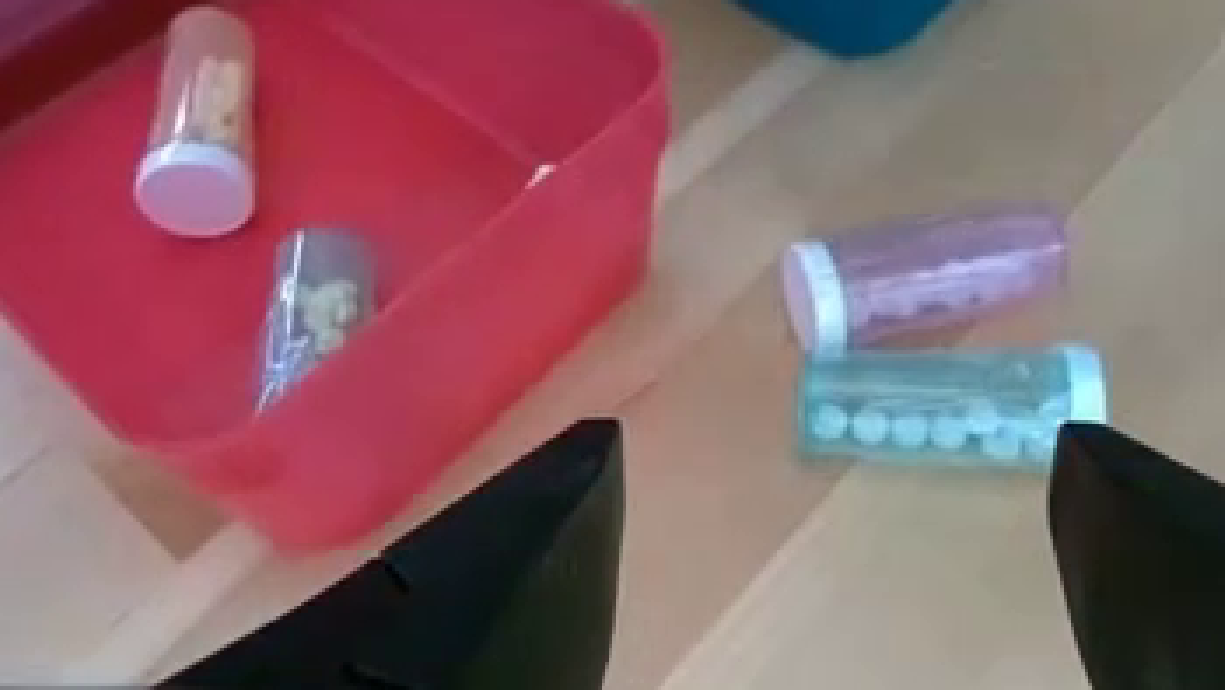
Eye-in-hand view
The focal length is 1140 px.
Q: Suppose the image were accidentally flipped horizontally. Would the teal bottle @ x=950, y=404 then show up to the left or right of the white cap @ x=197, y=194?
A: left
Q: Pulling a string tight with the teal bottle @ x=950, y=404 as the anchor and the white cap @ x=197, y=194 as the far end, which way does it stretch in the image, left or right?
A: left
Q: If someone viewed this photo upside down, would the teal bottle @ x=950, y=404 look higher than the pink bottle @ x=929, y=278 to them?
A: yes
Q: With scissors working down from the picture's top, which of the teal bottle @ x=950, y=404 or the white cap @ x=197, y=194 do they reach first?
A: the white cap
